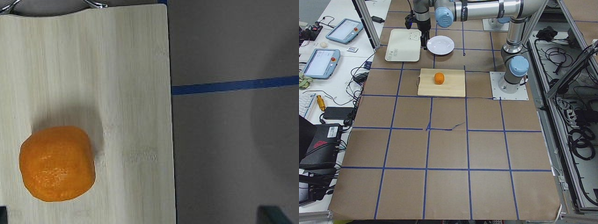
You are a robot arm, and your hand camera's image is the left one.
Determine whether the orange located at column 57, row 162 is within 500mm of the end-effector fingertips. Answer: Yes
